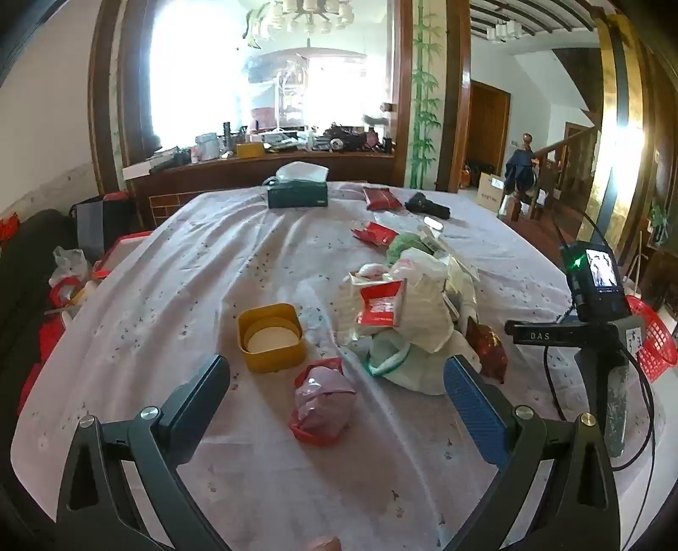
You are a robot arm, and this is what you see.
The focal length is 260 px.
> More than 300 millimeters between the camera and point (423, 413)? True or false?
False
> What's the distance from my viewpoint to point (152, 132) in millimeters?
About 911 millimeters.
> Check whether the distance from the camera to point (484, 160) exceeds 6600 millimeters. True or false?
False
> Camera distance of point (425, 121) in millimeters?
Maybe 939 millimeters.
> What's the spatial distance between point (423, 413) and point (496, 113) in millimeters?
Close to 5543 millimeters.
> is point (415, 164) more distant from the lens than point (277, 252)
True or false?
True
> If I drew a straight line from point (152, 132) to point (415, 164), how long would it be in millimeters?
It comes to 1321 millimeters.
